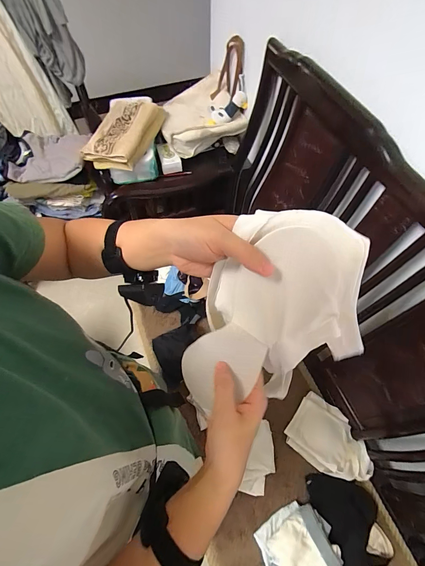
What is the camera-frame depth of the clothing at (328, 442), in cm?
84.6
